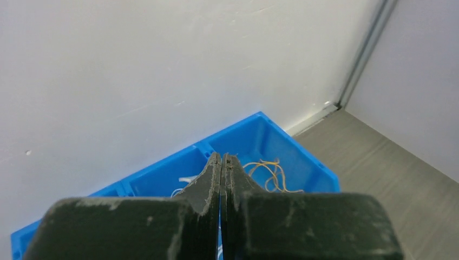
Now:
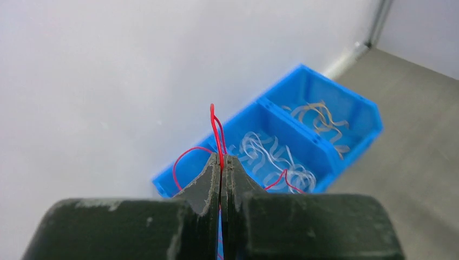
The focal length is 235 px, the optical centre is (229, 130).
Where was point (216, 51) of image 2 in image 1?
[135, 72]
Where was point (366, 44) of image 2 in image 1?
[335, 104]
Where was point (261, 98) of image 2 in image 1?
[202, 142]
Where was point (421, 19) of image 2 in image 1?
[391, 90]
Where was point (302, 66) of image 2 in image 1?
[260, 113]
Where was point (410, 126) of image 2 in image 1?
hidden
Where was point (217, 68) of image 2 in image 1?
[135, 95]
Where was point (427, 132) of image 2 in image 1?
[392, 219]
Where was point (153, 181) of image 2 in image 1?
[12, 237]
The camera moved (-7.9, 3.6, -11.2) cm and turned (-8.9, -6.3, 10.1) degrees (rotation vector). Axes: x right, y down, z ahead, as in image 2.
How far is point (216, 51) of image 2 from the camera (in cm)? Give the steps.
In image 1: (135, 72)
Lens distortion: small
Corrected for the turn = (135, 72) rotated by (8.9, 6.3, -10.1) degrees = (148, 50)
Shift in x = 148 - 216 = -68 px
Pixels from centre = 148 - 229 = -81 px
Depth = (focal length · move right - pixels from centre · move ahead) / shift = (235 · (-7.9) - (-81) · (-11.2)) / (-68) = (-1856.5 - 907.2) / (-68) = -2763.7 / (-68) = 40.6 cm
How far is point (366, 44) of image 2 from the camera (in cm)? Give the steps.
In image 1: (335, 104)
Lens distortion: small
Corrected for the turn = (335, 104) rotated by (8.9, 6.3, -10.1) degrees = (362, 41)
Shift in x = 362 - 366 = -4 px, too small to triangulate
Depth by eye ≈ 76.7 cm
